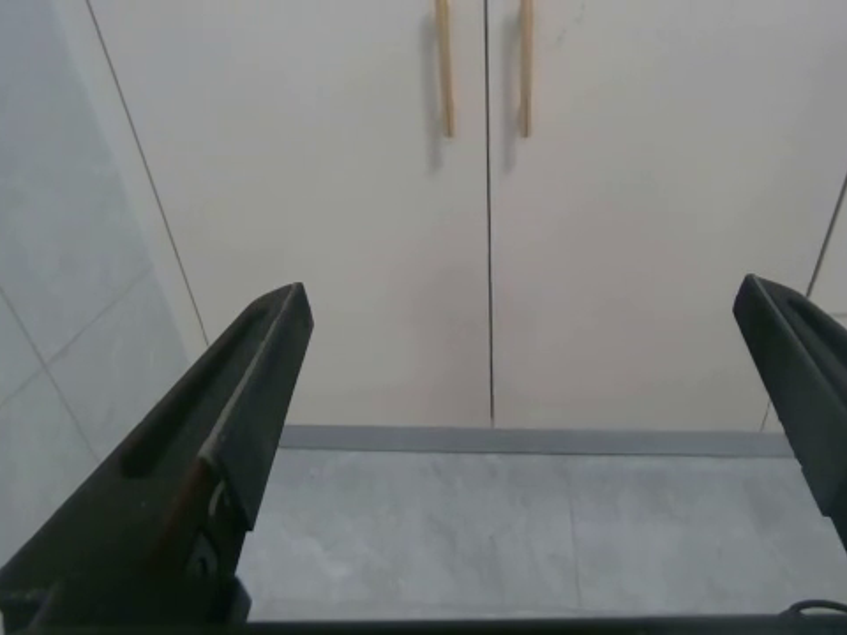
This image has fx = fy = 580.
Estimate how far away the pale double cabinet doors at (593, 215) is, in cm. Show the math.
Actual span ≈ 80.0 cm
Opposite edges: (166, 215), (830, 215)
Span in the image = 830 − 166 = 664 px
Depth = focal length × actual span ÷ span in the image = 580 × 80.0 ÷ 664 = 69.9 cm
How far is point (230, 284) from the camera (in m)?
0.76
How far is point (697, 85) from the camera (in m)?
0.60
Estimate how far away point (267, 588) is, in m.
0.82
